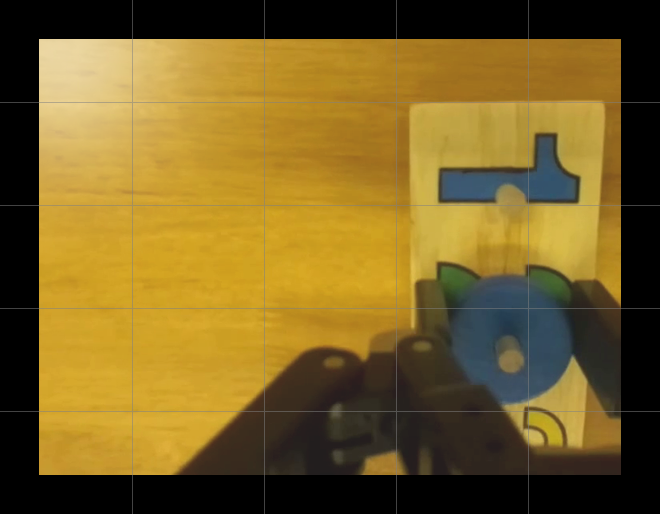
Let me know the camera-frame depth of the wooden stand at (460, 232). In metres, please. 0.171 m
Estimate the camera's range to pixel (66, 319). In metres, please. 0.208 m
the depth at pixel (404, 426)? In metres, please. 0.118 m
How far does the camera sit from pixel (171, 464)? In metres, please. 0.216 m
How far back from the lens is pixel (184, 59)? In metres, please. 0.179 m
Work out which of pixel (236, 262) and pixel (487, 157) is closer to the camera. pixel (487, 157)
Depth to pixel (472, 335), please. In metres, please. 0.157 m
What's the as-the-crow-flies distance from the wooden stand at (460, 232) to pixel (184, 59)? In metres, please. 0.095 m
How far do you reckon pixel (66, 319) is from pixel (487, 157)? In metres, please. 0.147 m
